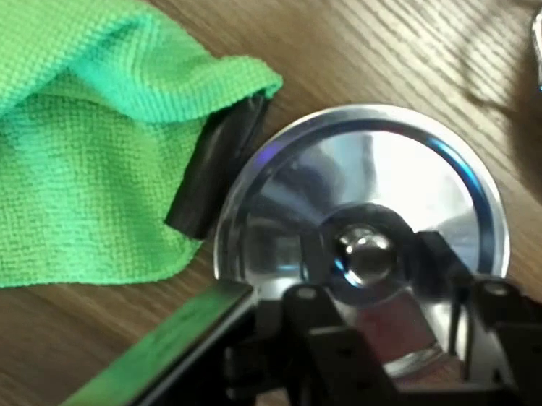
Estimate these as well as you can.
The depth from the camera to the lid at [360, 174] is 17.4 cm.
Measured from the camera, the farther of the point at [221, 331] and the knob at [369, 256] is the knob at [369, 256].
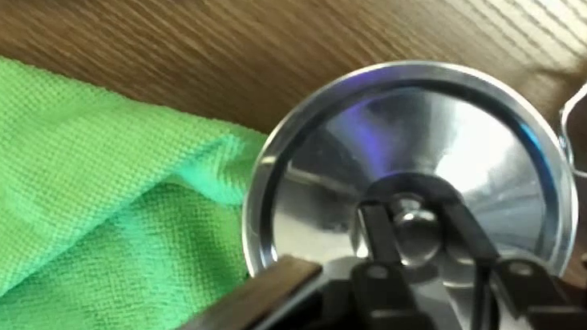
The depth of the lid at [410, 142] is 17.9 cm.
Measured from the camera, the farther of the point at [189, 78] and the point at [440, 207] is the point at [189, 78].
